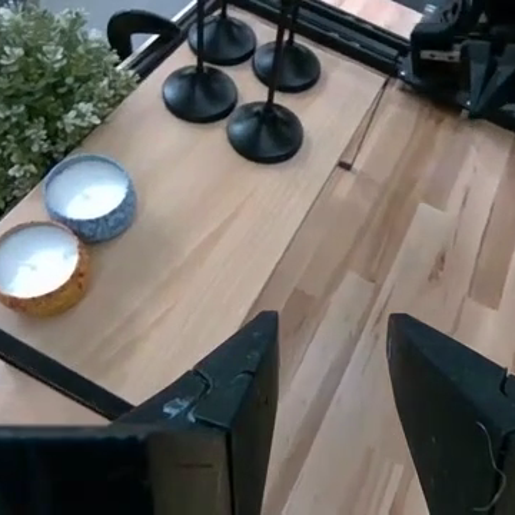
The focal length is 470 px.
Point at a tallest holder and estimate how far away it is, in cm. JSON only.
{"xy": [225, 45], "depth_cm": 45.7}
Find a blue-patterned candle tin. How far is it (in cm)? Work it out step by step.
Location: (87, 188)
Edge pixels: (51, 168), (130, 222)
Size in the image = √((130 − 51)² + (222 − 168)²) = 96 px
True size ≈ 6.7 cm
Distance = focal length × true size ÷ size in the image = 470 × 6.7 ÷ 96 = 32.8 cm
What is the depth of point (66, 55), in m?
0.369
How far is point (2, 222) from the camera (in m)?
0.333
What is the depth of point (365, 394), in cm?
47.2
